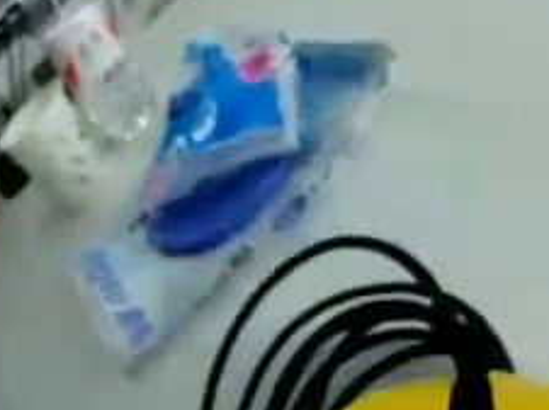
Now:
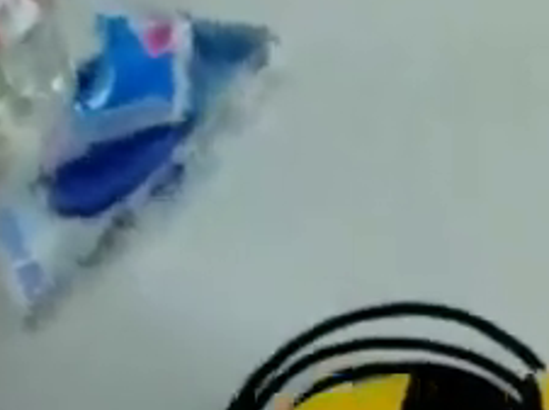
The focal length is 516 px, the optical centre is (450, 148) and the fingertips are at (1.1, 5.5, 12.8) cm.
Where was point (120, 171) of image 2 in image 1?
[230, 206]
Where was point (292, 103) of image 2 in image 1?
[408, 126]
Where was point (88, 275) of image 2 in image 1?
[202, 317]
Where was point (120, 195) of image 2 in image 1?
[233, 231]
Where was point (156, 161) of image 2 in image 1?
[272, 193]
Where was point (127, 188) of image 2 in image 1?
[241, 223]
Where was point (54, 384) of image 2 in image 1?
out of view
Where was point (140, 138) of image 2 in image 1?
[248, 170]
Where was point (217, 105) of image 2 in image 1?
[334, 130]
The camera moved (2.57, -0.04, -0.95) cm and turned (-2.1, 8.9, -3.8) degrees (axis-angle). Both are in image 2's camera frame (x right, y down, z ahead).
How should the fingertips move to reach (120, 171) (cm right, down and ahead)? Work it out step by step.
In image 1: (230, 206)
Lens distortion: too large to triangulate
Depth by eye ~ 23.1 cm
Right of the camera ~ -17.4 cm
Down from the camera ~ 1.2 cm
From the fingertips = (right, down, depth) - fingertips = (-17.4, 1.2, 23.1) - (1.1, 5.5, 12.8) = (-18.5, -4.3, 10.3) cm
Between the fingers? no
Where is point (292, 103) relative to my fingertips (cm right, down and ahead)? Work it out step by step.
In image 1: (408, 126)
Lens distortion: too large to triangulate
Depth by eye ~ 27.0 cm
Right of the camera ~ -8.6 cm
Down from the camera ~ -2.5 cm
From the fingertips = (right, down, depth) - fingertips = (-8.6, -2.5, 27.0) - (1.1, 5.5, 12.8) = (-9.7, -8.0, 14.2) cm
Between the fingers? no
